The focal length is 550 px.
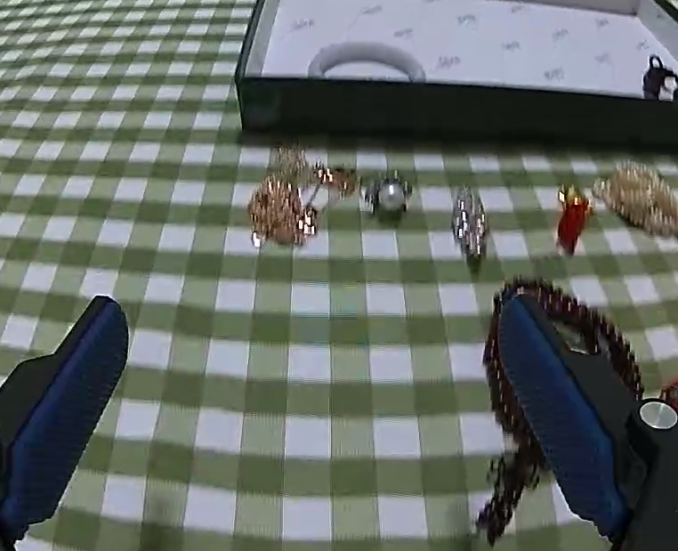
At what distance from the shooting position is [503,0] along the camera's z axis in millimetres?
401

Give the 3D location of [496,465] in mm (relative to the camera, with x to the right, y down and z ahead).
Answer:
(51, 65, 169)

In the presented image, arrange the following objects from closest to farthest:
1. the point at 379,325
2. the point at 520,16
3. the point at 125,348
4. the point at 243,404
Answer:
the point at 125,348, the point at 243,404, the point at 379,325, the point at 520,16

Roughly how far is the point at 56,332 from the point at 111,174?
0.093 metres

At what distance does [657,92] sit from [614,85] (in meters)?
0.031

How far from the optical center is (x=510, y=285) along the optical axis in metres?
0.217

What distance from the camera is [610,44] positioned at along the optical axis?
362 mm

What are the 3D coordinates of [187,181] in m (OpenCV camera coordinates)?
(-0.072, -0.044, 0.251)

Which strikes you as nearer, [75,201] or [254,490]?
[254,490]

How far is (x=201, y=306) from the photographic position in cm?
20.7

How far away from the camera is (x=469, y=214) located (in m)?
0.238

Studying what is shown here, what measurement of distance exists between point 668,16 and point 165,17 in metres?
0.410

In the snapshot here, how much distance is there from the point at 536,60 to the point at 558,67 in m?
0.016

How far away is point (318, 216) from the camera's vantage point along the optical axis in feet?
0.787

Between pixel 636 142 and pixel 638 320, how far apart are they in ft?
0.408

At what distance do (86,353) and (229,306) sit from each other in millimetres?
113

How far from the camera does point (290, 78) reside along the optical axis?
247 mm

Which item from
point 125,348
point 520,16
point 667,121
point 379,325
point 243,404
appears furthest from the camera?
point 520,16

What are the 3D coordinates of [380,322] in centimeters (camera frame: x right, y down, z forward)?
(1.5, 1.8, 20.6)

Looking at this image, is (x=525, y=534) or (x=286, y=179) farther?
(x=286, y=179)

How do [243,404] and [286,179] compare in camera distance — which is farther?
[286,179]

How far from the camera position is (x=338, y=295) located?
213 mm

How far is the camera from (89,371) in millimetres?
95
